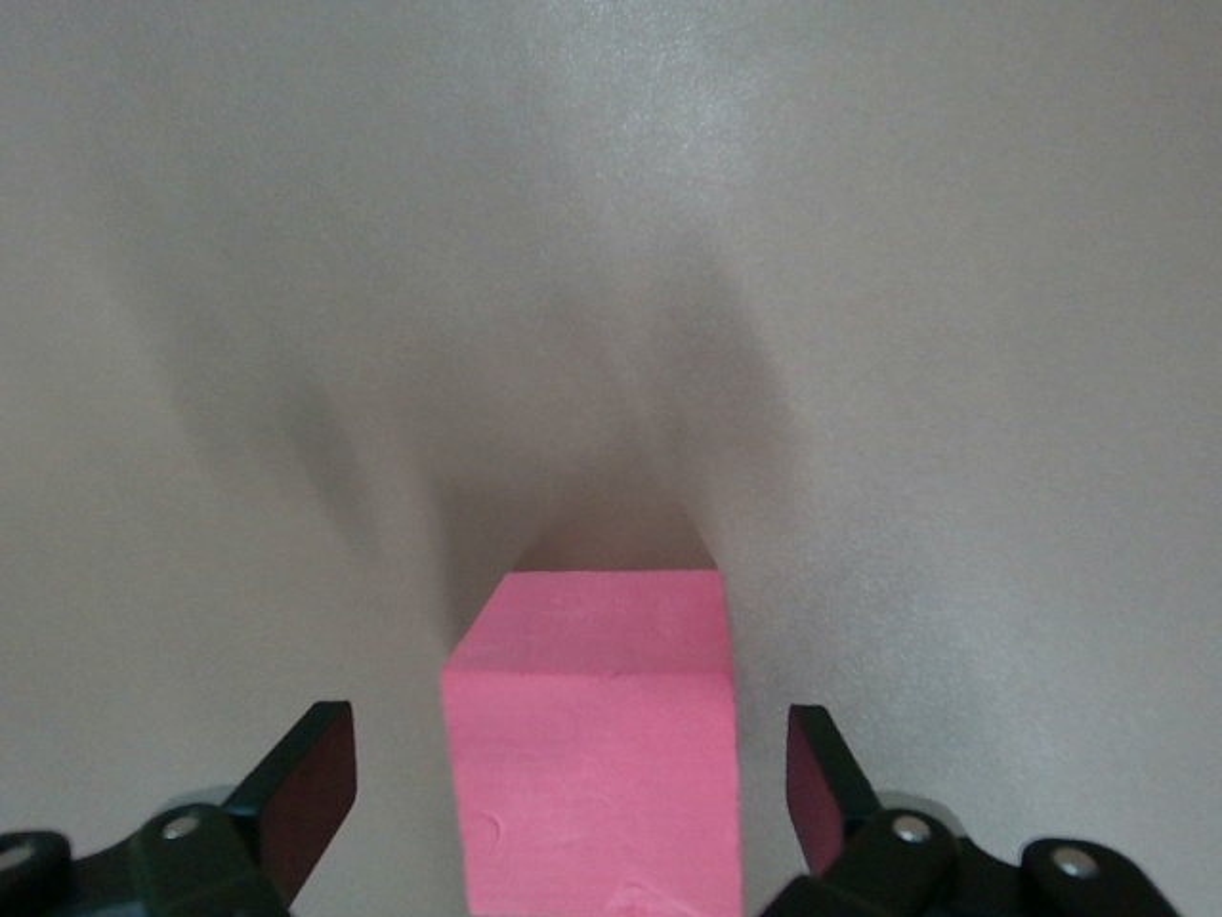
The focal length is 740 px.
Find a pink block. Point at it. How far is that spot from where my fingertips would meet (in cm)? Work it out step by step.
Where the fingertips would meet: at (570, 746), depth ≈ 16.4 cm
Pink block: at (587, 686), depth ≈ 14.8 cm
Ahead = object depth - fingertip depth = 14.8 - 16.4 = -1.6 cm
Right of the fingertips ≈ 0.4 cm
Down from the fingertips ≈ -1.8 cm
Straight-line distance = √(ahead² + right² + down²) = √((-1.6)² + 0.4² + (-1.8)²) = 2.4 cm
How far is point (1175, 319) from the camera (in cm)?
17.7
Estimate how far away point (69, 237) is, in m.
0.20
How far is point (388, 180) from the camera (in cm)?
18.9
